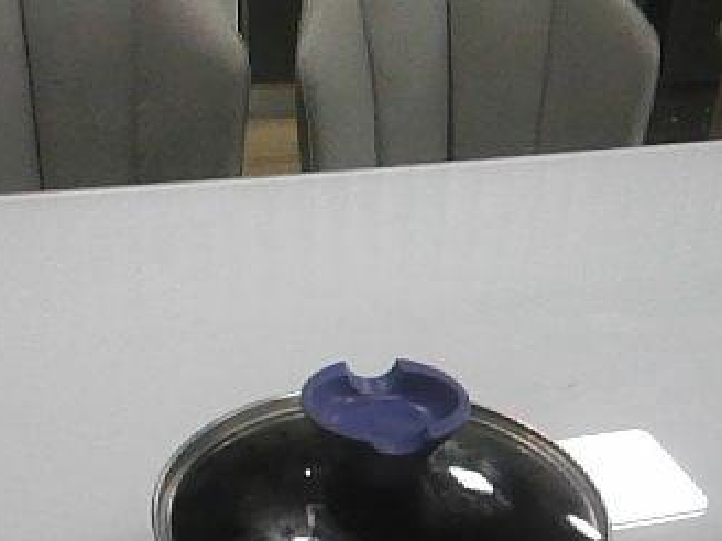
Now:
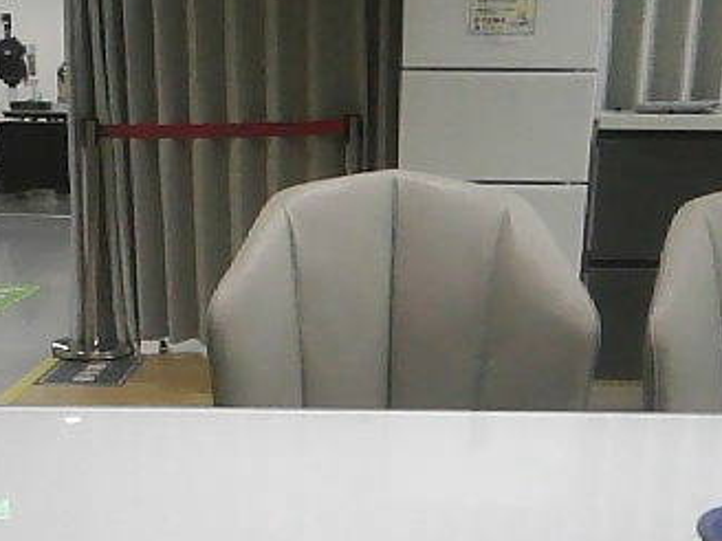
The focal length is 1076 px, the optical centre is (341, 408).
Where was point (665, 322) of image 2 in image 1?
[313, 54]
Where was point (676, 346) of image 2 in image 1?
[325, 79]
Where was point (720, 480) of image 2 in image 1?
[360, 247]
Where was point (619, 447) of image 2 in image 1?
[267, 217]
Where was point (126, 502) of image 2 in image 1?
out of view
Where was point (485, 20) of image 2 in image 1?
out of view
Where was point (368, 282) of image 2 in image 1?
out of view
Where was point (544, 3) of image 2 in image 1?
out of view
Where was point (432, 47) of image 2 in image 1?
out of view
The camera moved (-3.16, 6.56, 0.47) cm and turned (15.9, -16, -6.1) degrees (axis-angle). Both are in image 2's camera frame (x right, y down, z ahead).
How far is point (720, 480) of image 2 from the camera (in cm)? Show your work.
Match in image 1: (360, 247)
Lens distortion: small
Corrected for the turn = (360, 247) rotated by (-15.9, 16, 6.1) degrees = (673, 568)
Parallax in y = 568 − 480 = 88 px
Pixels from centre = 568 − 408 = 160 px
Depth = (focal length × move down − pixels from centre × move ahead) / parallax = (1076 × 6.56 − 160 × 0.47) / 88 = (7058.56 − 75.2) / 88 = 6983.36 / 88 = 79.4 cm
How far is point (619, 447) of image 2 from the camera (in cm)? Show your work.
Match in image 1: (267, 217)
Lens distortion: small
Corrected for the turn = (267, 217) rotated by (-15.9, 16, 6.1) degrees = (577, 528)
Parallax in y = 528 − 447 = 81 px
Pixels from centre = 528 − 408 = 120 px
Depth = (focal length × move down − pixels from centre × move ahead) / parallax = (1076 × 6.56 − 120 × 0.47) / 81 = (7058.56 − 56.4) / 81 = 7002.16 / 81 = 86.4 cm
